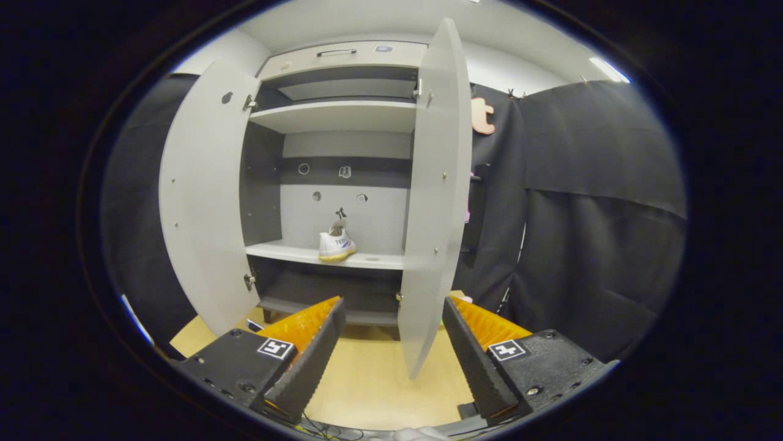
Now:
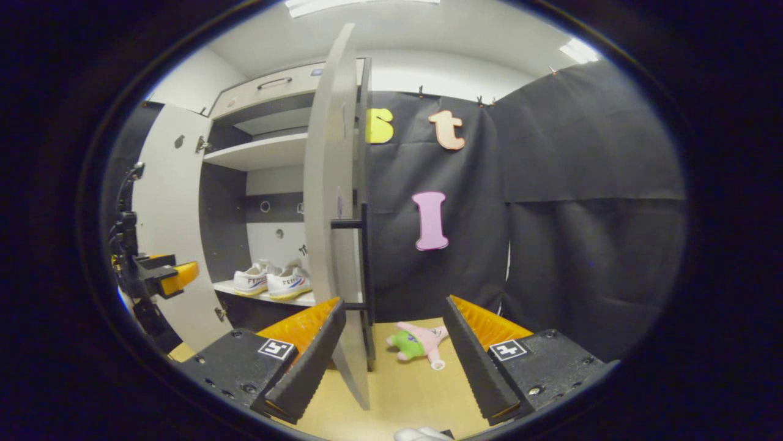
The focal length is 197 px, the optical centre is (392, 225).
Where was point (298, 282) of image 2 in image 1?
[347, 243]
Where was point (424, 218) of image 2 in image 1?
hidden
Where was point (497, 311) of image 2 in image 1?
[503, 295]
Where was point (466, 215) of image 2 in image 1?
[489, 196]
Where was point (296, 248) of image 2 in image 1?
[334, 211]
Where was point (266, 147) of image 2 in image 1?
[326, 109]
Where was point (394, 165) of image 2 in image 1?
hidden
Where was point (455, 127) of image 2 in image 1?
[487, 114]
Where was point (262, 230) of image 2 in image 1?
[297, 192]
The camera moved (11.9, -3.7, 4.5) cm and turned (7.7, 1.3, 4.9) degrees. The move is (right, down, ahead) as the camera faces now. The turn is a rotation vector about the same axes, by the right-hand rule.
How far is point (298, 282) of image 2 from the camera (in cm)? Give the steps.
Same point in image 1: (347, 243)
Lens distortion: too large to triangulate
Depth ≈ 44.9 cm
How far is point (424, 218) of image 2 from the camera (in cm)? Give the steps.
Same point in image 1: hidden, so can't triangulate
Depth ≈ 94.0 cm
